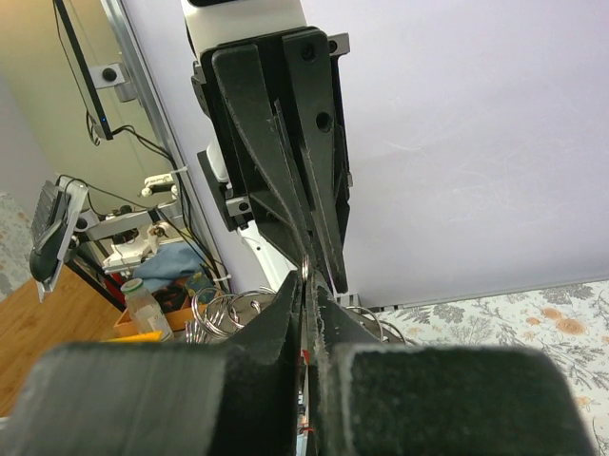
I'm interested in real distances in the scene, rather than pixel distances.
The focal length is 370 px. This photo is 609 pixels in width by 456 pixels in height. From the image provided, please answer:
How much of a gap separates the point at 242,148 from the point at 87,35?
248.8 cm

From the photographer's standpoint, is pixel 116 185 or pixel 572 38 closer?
pixel 572 38

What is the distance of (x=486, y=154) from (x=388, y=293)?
0.357 metres

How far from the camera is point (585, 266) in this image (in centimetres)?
77.2

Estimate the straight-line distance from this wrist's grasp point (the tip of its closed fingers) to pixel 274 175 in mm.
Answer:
52

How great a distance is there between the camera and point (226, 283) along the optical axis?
86.4cm

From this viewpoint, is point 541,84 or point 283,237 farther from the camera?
point 541,84

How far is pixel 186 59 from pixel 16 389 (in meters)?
1.777

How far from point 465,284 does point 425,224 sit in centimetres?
17.5

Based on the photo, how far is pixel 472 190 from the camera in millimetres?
731

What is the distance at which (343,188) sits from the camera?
225 millimetres

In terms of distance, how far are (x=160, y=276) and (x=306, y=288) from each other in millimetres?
997

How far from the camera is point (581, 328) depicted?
0.617 meters

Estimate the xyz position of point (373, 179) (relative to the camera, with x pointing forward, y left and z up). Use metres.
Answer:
(0.742, -0.131, 0.106)

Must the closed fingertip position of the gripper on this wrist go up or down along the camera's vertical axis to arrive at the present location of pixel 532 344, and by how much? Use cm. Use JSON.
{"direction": "down", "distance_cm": 16.7}

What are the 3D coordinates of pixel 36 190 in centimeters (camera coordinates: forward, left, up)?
(227.6, 167.6, 25.9)

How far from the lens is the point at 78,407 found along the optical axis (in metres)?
0.031

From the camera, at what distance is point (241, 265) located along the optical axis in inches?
33.59

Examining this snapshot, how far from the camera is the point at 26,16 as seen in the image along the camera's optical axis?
2.025m

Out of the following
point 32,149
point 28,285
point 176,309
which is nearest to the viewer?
point 176,309

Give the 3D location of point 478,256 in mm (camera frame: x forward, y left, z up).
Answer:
(787, -362, -50)

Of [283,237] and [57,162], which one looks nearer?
[283,237]

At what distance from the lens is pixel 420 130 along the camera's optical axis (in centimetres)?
69.4

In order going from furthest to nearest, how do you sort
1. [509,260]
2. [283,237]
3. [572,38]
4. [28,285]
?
1. [28,285]
2. [509,260]
3. [572,38]
4. [283,237]

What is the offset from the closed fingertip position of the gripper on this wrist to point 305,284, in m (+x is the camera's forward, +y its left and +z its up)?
(-0.020, 0.000, 0.001)

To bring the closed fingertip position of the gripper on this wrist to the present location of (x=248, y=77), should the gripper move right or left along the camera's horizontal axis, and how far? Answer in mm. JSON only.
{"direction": "left", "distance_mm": 26}

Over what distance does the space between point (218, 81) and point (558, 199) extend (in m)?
0.766
